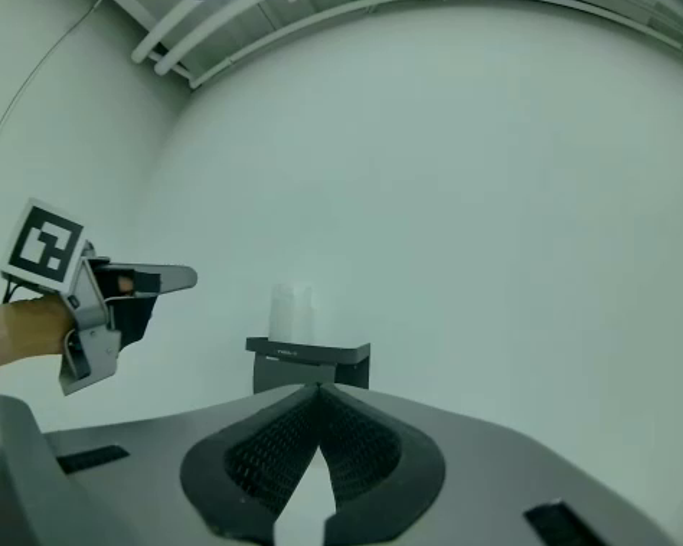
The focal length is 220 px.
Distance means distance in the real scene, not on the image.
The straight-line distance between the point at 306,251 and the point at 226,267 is 22 centimeters.
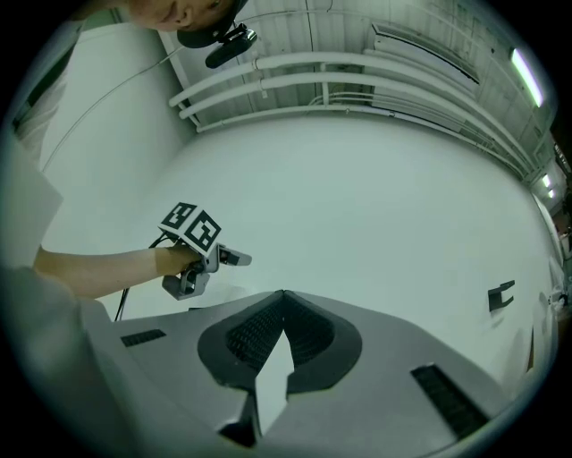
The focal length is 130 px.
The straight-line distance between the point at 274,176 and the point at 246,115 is 90 centimeters.
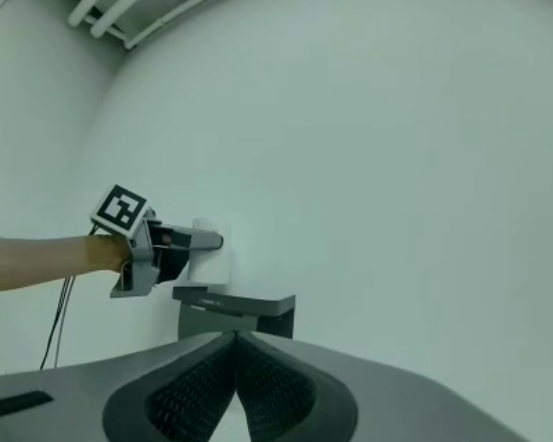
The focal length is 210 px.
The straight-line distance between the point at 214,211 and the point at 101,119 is 104 centimeters.
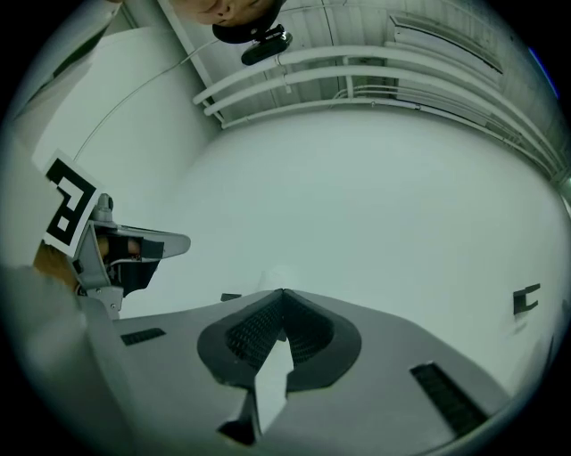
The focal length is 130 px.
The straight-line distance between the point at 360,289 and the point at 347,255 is 11 centimeters.
